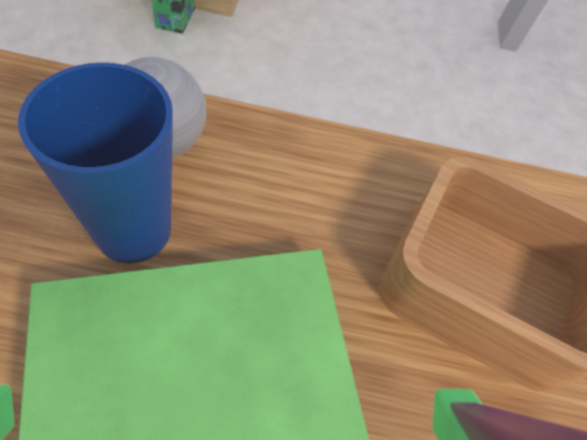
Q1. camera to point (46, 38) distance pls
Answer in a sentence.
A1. It's about 55.0 in away.

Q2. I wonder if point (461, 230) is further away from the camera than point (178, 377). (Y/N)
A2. Y

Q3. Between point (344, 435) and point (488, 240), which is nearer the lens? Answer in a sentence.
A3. Point (344, 435) is nearer the lens.

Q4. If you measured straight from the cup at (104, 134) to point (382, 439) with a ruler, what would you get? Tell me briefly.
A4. approx 8.9 in

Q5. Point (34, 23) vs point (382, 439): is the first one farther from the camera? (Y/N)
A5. Y

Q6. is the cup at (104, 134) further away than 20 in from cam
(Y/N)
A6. N

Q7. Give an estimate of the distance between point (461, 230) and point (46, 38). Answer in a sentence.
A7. I'd say 56.7 in.

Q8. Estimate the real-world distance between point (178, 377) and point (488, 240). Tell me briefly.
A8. Just about 8.7 in.

